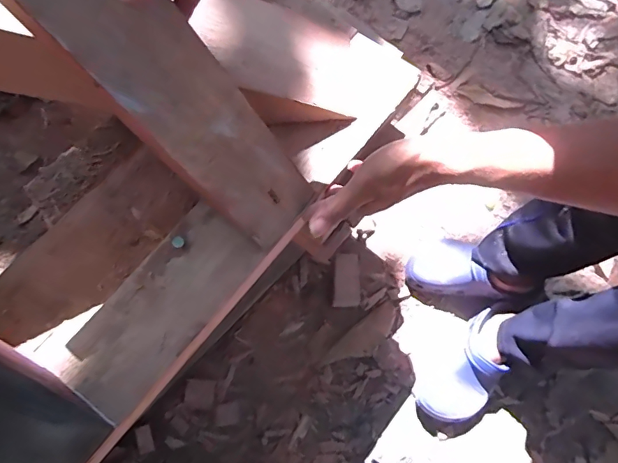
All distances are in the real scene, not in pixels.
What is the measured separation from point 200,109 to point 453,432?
731 millimetres

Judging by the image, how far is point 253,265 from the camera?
0.46 meters

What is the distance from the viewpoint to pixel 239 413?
814mm

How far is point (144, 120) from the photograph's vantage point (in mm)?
363

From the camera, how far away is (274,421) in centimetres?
81.1

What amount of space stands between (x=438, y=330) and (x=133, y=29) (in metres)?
0.75

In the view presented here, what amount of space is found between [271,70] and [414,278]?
533mm

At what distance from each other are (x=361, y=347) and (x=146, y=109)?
63.9cm

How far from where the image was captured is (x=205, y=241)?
467 millimetres

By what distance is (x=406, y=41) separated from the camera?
1075 millimetres

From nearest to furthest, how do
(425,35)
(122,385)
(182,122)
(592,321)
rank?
(182,122) < (122,385) < (592,321) < (425,35)

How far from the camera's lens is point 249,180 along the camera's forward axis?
1.413 ft

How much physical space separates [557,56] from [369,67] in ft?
2.58

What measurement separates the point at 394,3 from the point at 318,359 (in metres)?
0.87

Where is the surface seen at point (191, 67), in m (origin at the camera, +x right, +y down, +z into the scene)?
(-0.097, -0.136, 0.375)

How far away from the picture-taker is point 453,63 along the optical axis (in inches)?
42.12

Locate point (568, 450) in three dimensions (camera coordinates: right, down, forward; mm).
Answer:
(475, 402, 825)

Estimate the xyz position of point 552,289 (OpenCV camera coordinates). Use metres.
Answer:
(0.500, 0.120, 0.926)

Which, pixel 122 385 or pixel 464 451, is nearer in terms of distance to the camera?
pixel 122 385

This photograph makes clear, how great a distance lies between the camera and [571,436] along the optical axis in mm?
835

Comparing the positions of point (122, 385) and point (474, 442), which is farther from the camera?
point (474, 442)

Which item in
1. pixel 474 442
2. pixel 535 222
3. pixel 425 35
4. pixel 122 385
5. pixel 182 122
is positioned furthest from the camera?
pixel 425 35

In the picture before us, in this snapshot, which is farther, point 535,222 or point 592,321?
point 535,222
